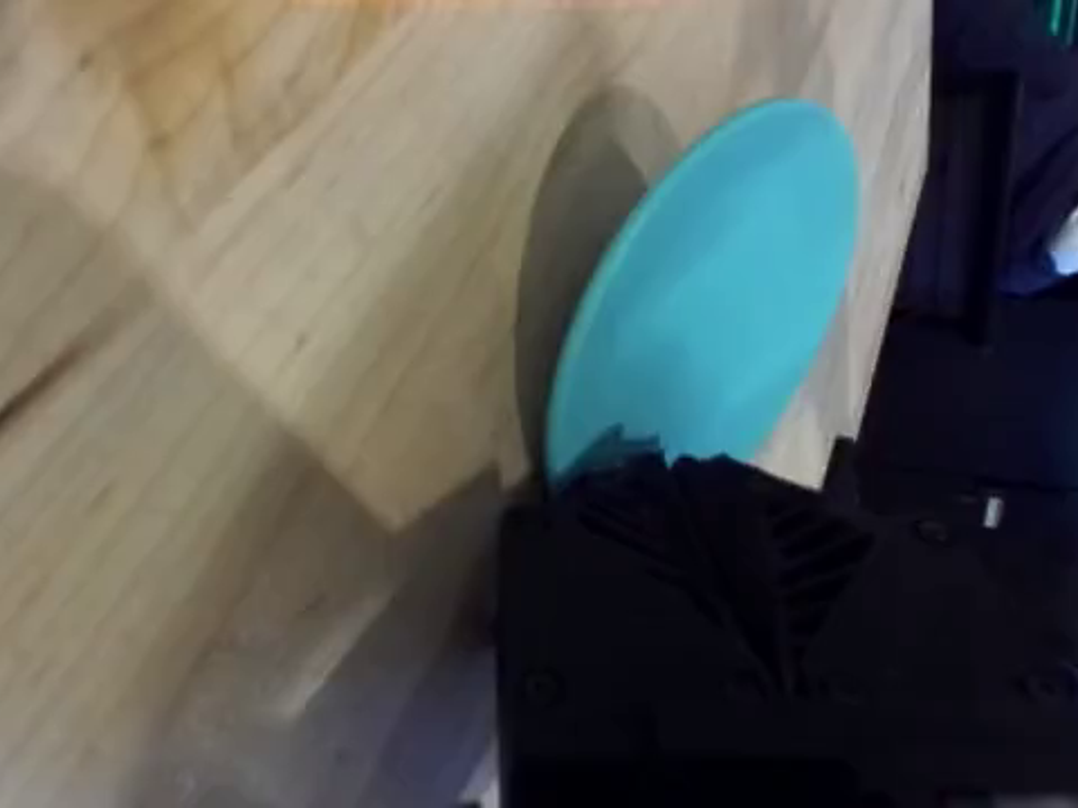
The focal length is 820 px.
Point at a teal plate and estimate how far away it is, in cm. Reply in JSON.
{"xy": [722, 277], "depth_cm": 18.4}
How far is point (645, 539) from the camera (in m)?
0.16
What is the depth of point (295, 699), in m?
0.12
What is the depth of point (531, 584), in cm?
14.5
